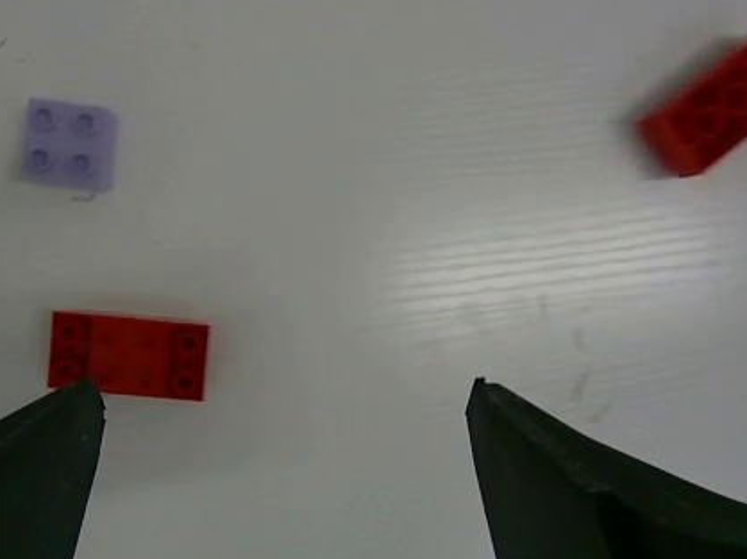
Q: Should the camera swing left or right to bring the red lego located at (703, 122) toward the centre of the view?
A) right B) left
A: A)
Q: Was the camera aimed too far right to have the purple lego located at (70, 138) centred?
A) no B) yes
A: B)
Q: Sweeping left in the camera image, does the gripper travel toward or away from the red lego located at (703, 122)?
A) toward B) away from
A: B)
